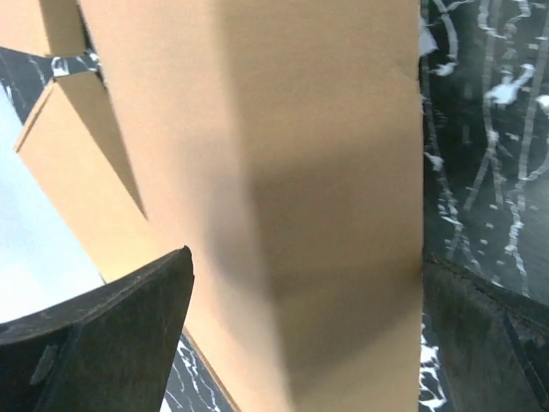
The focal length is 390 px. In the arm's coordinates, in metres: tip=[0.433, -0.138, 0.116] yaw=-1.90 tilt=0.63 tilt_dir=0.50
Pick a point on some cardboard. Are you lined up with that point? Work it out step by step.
Cardboard: pixel (41, 19)
Where the gripper would land, going straight down: (306, 260)
Offset right in the image ≈ -0.256 m
Offset up in the image ≈ 0.083 m
Image right, in the arm's axes = (cos(yaw), sin(yaw)) = (cos(-1.90), sin(-1.90)) = (-0.323, -0.946)
Image up, in the arm's axes = (-sin(yaw), cos(yaw)) = (0.946, -0.323)
Move = offset right * image right + offset up * image up = -0.256 * (-0.323, -0.946) + 0.083 * (0.946, -0.323) = (0.161, 0.215) m
Goal = tip + move = (0.433, -0.138) + (0.161, 0.215) = (0.594, 0.077) m
Distance to move = sqrt(0.161^2 + 0.215^2) = 0.269 m
Lined up (within 0.02 m)? 0.269 >= 0.02, so no
